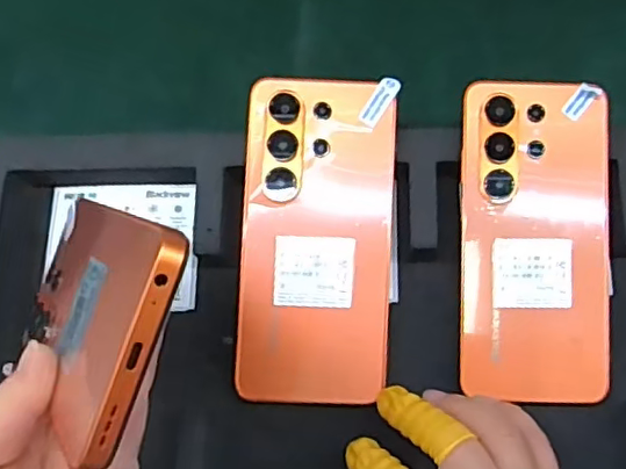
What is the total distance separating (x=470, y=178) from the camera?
343 millimetres

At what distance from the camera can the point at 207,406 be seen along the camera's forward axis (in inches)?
13.12

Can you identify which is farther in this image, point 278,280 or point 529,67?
point 529,67

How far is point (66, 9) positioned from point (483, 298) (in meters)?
0.32

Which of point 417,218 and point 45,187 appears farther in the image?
point 45,187

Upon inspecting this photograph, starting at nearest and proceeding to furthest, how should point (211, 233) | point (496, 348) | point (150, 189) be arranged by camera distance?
1. point (496, 348)
2. point (211, 233)
3. point (150, 189)

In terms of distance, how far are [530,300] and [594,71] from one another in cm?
16.4

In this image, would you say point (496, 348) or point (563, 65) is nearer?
point (496, 348)

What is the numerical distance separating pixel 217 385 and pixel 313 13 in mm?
243

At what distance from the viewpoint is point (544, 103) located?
13.53 inches

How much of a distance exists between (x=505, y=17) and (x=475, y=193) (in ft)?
0.48

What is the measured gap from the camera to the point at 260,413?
1.091 feet

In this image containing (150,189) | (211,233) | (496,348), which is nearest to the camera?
(496,348)

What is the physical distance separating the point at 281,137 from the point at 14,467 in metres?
0.20

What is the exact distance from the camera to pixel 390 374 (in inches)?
13.23

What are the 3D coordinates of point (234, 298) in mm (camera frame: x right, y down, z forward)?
(-39, 35, 353)

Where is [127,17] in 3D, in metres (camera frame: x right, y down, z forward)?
(-0.110, -0.132, 0.443)

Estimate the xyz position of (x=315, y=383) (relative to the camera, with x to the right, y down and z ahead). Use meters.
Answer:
(0.002, 0.077, 0.334)

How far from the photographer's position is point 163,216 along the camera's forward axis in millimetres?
388

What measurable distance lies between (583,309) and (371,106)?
15.7cm

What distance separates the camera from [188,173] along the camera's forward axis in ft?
1.25

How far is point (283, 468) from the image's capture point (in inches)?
12.57

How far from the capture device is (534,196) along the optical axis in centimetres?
33.6
